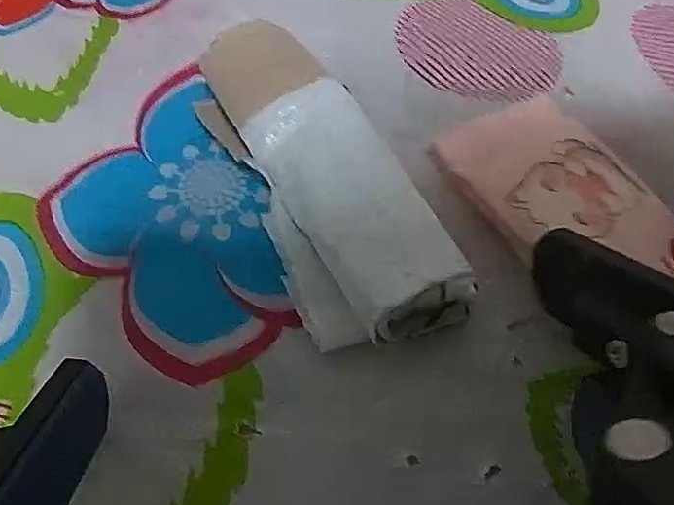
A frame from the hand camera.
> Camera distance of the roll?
12.8 centimeters
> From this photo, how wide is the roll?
3.3 centimeters
